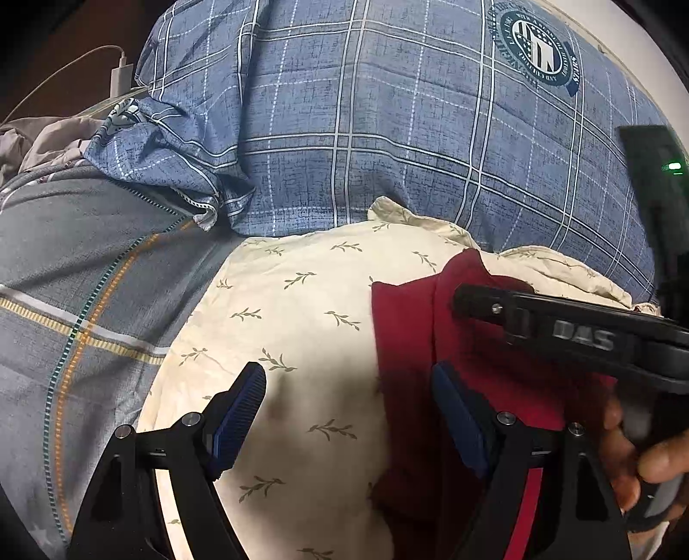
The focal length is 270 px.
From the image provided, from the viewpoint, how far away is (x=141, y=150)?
171 mm

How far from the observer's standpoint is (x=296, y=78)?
0.216m

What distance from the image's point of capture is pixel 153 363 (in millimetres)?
162

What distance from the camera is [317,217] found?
29.8cm

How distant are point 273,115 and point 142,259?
0.198 meters

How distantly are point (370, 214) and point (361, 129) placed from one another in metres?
0.094

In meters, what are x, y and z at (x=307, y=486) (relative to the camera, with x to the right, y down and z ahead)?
(-0.021, 0.098, 0.111)

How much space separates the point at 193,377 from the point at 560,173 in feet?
1.433

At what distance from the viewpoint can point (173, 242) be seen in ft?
0.684

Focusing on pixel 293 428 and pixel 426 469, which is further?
pixel 293 428

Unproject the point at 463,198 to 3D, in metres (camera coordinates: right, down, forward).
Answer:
(0.125, -0.107, 0.260)

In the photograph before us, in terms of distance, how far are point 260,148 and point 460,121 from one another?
0.220 m

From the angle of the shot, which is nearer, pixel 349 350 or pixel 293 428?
pixel 293 428

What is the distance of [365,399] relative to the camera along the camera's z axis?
14.8 centimetres

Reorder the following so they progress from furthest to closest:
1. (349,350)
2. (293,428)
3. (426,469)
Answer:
(349,350), (293,428), (426,469)

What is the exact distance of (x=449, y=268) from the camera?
7.93 inches

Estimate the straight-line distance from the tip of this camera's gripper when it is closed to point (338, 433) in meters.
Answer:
0.041

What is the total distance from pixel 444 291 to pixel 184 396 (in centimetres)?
19.2

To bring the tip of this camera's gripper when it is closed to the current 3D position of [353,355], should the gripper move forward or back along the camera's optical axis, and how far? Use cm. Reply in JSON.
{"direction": "forward", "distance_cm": 3.7}

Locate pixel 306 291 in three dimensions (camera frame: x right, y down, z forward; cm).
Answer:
(-3.2, -0.4, 20.3)

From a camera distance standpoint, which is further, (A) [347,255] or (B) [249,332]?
(A) [347,255]

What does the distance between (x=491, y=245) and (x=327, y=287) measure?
0.219 metres

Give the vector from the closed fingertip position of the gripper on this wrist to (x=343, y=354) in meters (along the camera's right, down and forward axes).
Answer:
(-0.003, 0.002, 0.036)

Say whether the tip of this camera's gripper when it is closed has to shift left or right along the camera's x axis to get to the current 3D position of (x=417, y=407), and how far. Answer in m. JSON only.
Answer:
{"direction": "right", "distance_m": 0.038}

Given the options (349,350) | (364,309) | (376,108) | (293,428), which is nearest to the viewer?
(293,428)

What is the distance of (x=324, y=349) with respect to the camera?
0.550 feet

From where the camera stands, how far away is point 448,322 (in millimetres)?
167
